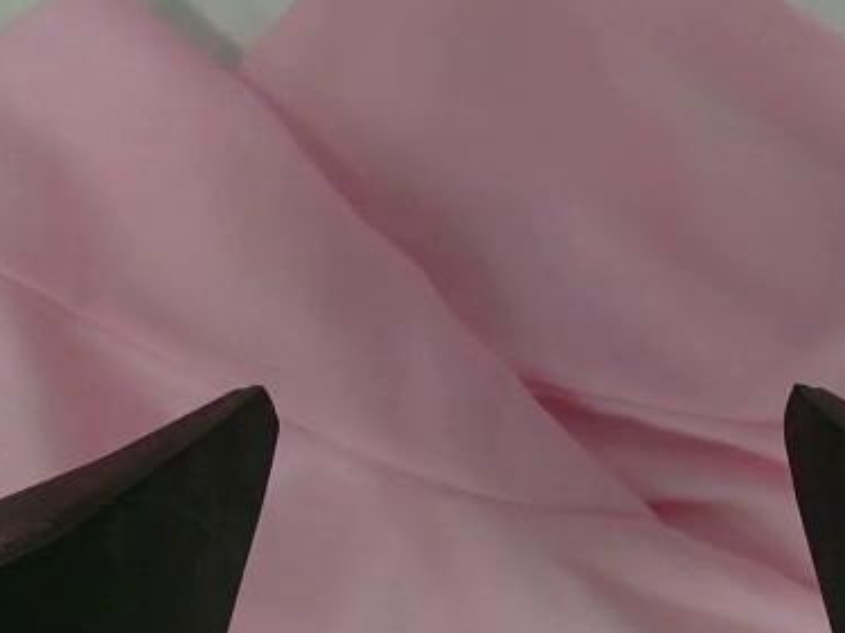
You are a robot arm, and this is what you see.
- Please report the distance between the fingertips and the pink cloth at pixel (528,215). Tell me briefly.
- The pink cloth at pixel (528,215) is located 5.6 cm from the end effector's fingertips.
